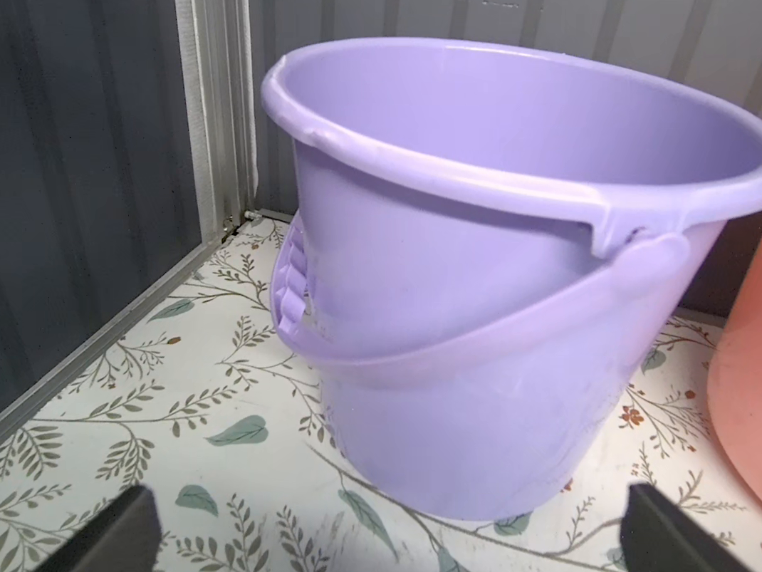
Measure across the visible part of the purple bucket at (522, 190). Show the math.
Physical size ~ 16.5 cm
Edges: (268, 74), (641, 358)
Size in pixels = sqrt((641 - 268)**2 + (358 - 74)**2) = 469 px
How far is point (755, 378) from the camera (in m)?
0.241
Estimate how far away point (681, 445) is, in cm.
28.1
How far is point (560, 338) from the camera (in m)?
0.148
